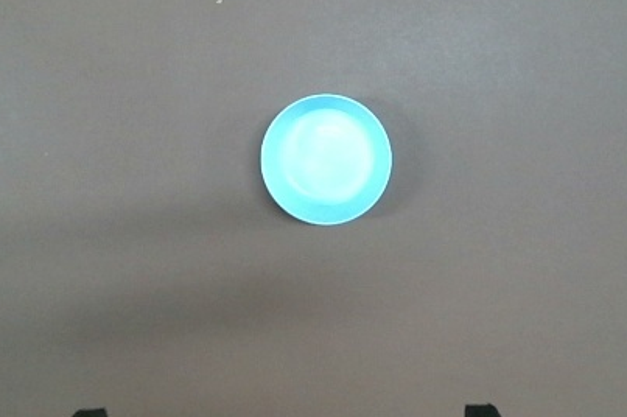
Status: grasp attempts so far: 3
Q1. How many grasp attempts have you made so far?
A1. 3 attempts.

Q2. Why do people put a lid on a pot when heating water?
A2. A lid keeps the heat in, so the water boils sooner.

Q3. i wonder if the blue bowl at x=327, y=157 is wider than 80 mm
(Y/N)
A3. Y

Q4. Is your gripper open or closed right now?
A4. It's open.

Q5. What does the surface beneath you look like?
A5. It's a plain, smooth, grey-brown surface.

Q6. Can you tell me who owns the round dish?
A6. I can't tell from a photo.

